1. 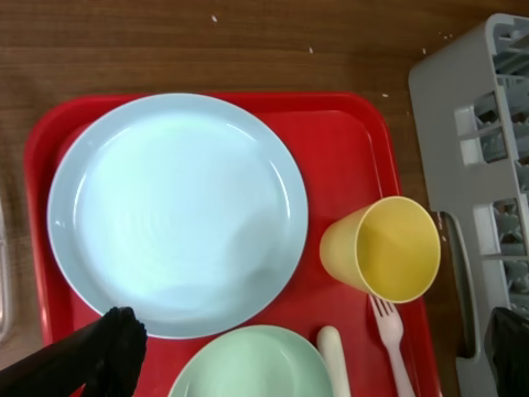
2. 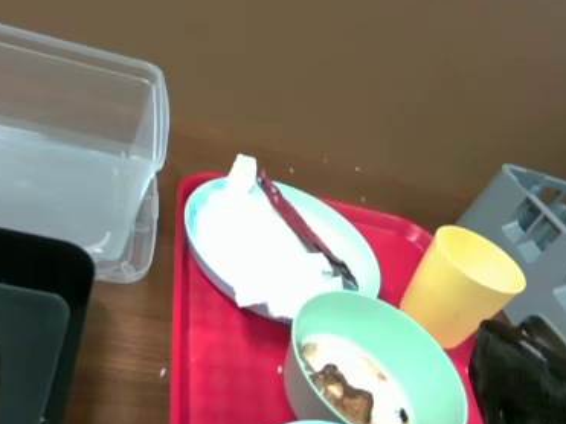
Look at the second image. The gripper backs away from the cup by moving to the left.
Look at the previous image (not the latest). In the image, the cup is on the right.
